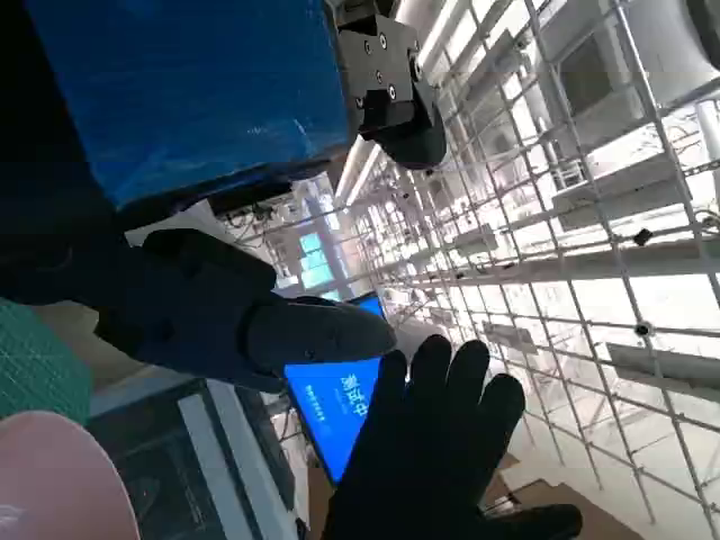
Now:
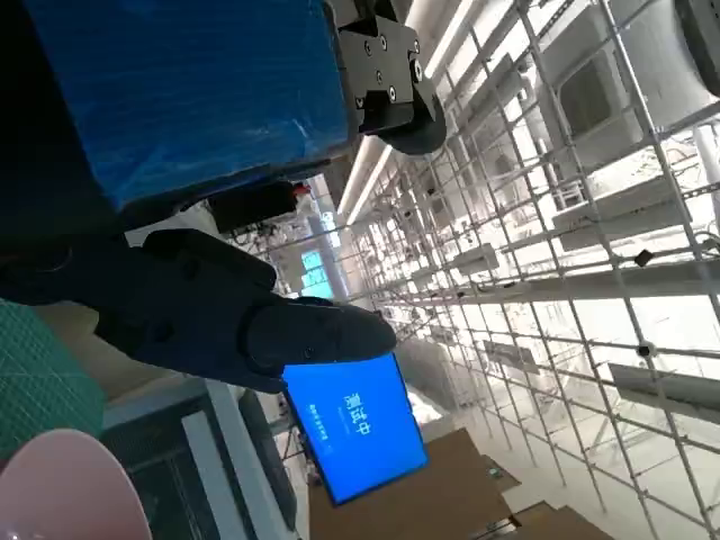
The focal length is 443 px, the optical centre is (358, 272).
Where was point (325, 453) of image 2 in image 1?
[323, 435]
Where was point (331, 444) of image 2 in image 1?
[329, 425]
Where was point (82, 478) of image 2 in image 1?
[62, 460]
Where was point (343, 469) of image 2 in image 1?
[341, 449]
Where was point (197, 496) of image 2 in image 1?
[196, 477]
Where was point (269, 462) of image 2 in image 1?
[267, 446]
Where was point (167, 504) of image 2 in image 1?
[166, 485]
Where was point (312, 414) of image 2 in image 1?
[309, 396]
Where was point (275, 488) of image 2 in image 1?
[272, 469]
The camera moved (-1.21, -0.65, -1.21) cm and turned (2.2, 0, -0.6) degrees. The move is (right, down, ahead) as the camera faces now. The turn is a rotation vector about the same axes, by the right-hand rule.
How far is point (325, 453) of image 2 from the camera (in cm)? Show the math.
In image 1: (323, 435)
Lens distortion: small
With the camera's turn undone = (323, 435) rotated by (-2.2, 0, 0.6) degrees = (321, 454)
Parallax in x = 321 − 325 = -4 px, too small to triangulate
Depth by eye ≈ 129.0 cm
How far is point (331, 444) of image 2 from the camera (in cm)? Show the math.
In image 1: (329, 425)
Lens distortion: small
With the camera's turn undone = (329, 425) rotated by (-2.2, 0, 0.6) degrees = (327, 444)
Parallax in x = 327 − 331 = -4 px, too small to triangulate
Depth by eye ≈ 129.5 cm
